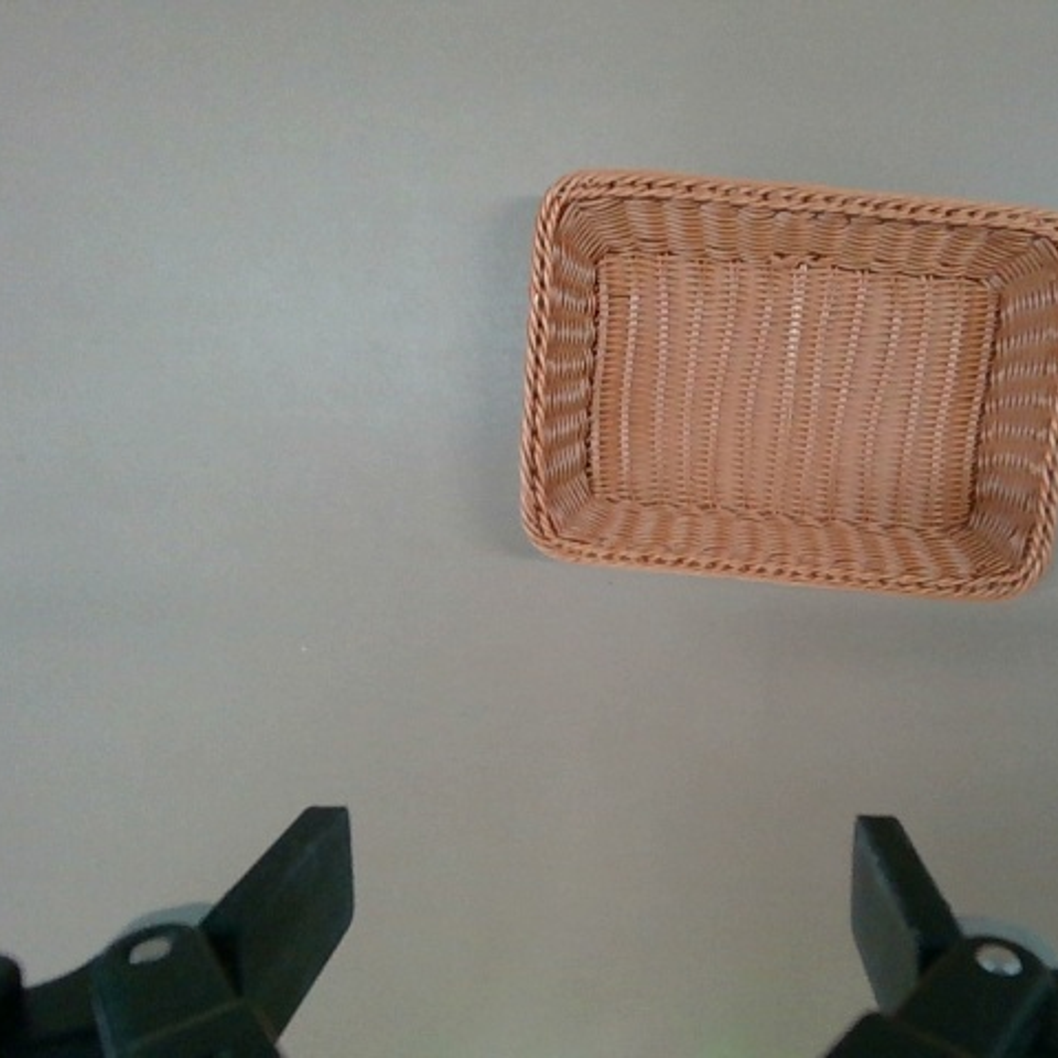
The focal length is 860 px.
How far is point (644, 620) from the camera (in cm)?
62.8
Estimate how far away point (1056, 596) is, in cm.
61.7
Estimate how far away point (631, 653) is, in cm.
63.2
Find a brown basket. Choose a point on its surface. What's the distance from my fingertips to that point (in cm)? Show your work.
Where the fingertips would meet: at (603, 861), depth ~ 16.4 cm
Brown basket: at (794, 384), depth ~ 59.7 cm
Ahead = object depth - fingertip depth = 59.7 - 16.4 = 43.3 cm
Right of the fingertips ~ 10.6 cm
Down from the fingertips ~ -17.0 cm
Total distance = sqrt(ahead**2 + right**2 + down**2) = sqrt(43.3**2 + 10.6**2 + (-17.0)**2) = 47.7 cm
